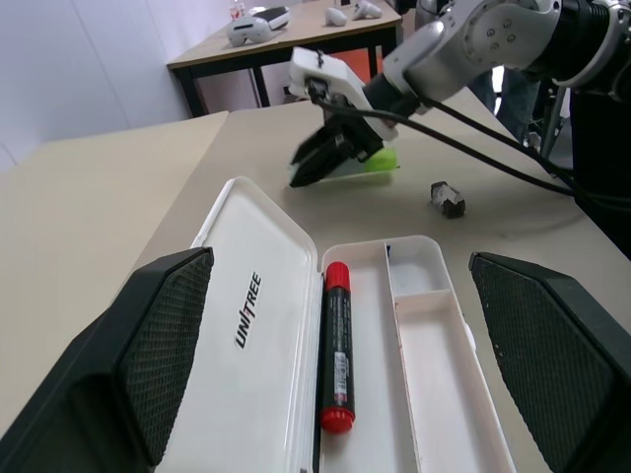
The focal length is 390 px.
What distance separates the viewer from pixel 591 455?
0.06 meters

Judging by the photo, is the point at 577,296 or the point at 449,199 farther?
the point at 449,199

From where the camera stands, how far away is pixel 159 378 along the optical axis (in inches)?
2.67

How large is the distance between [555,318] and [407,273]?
8.20 inches

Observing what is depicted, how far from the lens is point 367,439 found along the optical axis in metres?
0.19

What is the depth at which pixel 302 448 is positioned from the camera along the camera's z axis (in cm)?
17.7

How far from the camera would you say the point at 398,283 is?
0.27 meters

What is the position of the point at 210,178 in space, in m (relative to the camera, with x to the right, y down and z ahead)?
(-0.128, -0.074, 0.478)

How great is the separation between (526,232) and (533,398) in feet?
0.81

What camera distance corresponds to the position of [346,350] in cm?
21.2

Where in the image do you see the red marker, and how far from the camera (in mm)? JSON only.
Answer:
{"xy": [334, 345], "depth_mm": 212}

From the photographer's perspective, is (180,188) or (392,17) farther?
(392,17)

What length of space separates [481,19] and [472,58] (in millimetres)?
28

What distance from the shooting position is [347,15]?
1235 mm

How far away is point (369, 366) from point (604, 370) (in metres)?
0.17

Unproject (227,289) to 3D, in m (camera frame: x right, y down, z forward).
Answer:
(-0.044, 0.026, 0.196)

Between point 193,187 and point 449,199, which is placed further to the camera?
point 193,187

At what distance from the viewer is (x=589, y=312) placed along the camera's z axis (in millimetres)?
65
